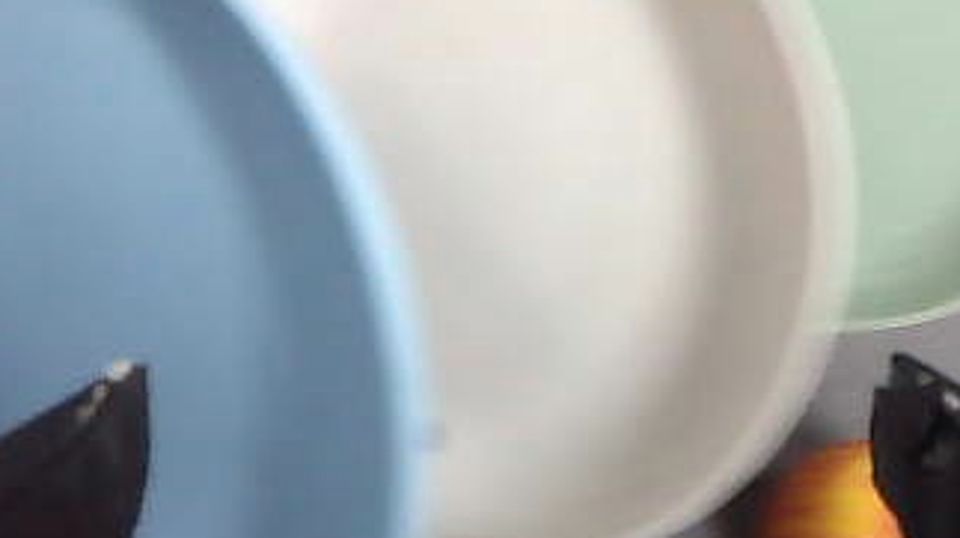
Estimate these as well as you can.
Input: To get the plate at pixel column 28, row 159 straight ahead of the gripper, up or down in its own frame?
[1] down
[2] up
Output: [1]
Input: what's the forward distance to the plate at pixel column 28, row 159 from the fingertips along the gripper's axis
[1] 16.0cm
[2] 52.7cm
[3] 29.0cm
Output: [1]
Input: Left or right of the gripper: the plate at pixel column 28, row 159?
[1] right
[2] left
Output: [2]
